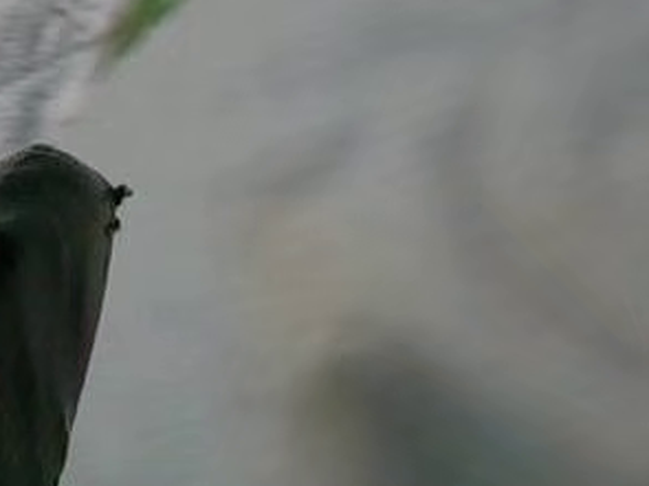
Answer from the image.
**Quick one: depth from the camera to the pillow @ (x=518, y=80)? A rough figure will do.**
13 cm

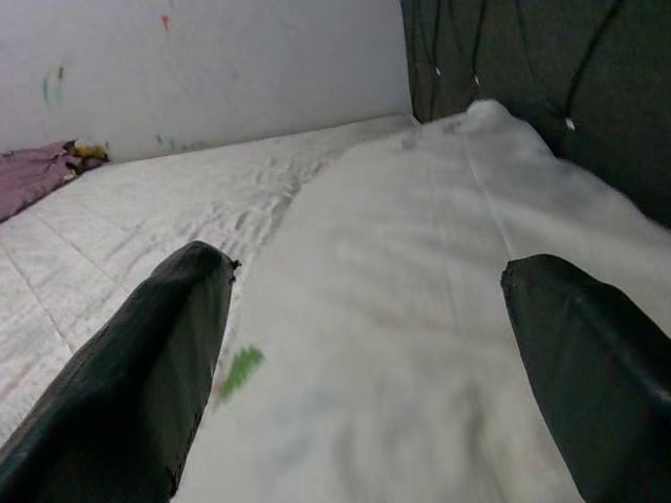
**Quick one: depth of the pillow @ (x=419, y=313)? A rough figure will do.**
21 cm

